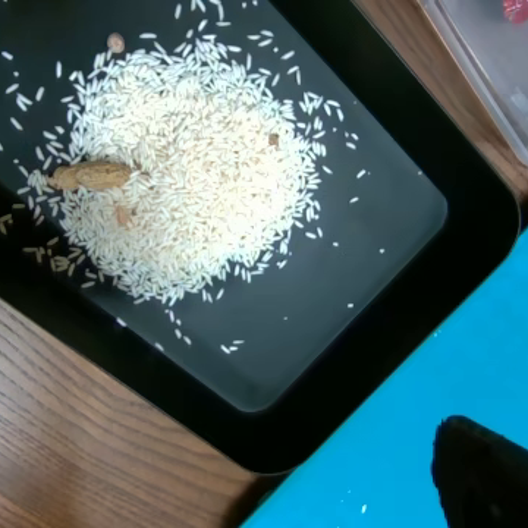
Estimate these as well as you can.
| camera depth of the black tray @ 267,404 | 27.7 centimeters |
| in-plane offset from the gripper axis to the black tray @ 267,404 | 3.5 centimeters right, 12.2 centimeters down |
